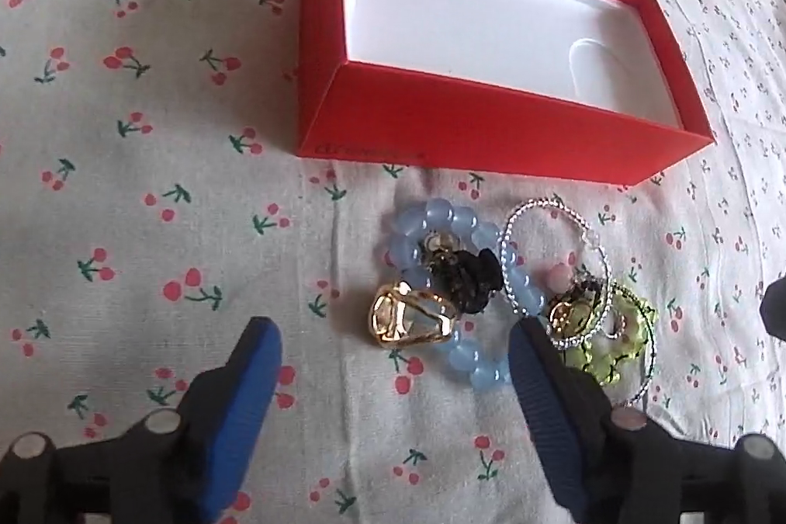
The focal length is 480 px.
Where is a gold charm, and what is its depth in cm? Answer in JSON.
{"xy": [401, 310], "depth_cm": 16.3}
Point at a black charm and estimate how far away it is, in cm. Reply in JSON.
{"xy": [470, 278], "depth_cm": 17.4}
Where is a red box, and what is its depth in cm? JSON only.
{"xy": [440, 5], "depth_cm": 17.1}
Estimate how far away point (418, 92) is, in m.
0.137
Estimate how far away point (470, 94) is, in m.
0.139
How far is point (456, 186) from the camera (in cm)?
19.0
